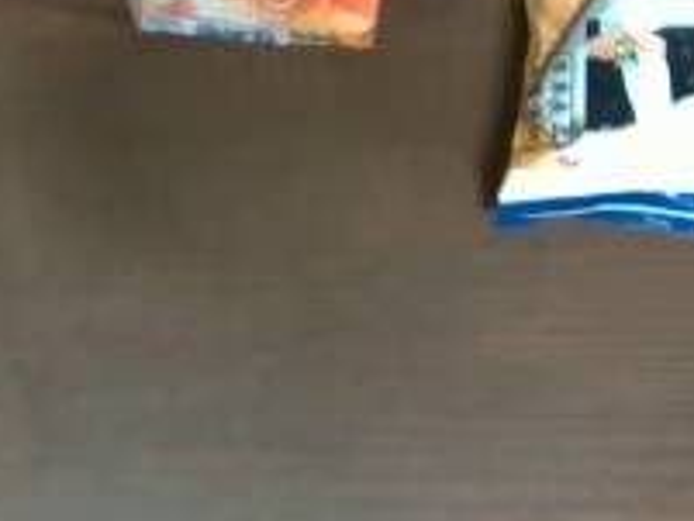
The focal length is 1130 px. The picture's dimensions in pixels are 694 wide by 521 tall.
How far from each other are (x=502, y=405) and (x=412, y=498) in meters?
0.04

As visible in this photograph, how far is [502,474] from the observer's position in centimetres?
34.2

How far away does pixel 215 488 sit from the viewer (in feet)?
1.08

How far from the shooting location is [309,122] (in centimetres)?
35.0

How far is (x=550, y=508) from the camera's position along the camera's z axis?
1.124 ft

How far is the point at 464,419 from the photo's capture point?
34.3 centimetres

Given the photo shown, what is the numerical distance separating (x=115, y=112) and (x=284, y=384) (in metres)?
0.10

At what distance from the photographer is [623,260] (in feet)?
1.17

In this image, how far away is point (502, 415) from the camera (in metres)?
0.34

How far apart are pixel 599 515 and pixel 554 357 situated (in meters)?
0.05

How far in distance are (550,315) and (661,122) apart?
65 millimetres

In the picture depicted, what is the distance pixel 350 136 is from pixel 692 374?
0.12 m

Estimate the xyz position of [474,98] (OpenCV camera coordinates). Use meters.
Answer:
(0.037, -0.050, 0.357)

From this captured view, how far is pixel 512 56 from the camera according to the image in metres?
0.36

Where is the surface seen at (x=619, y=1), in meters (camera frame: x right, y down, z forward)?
(0.073, -0.071, 0.328)

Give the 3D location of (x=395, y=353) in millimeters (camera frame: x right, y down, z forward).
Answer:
(13, 28, 343)

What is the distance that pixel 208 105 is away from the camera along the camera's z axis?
1.136 feet
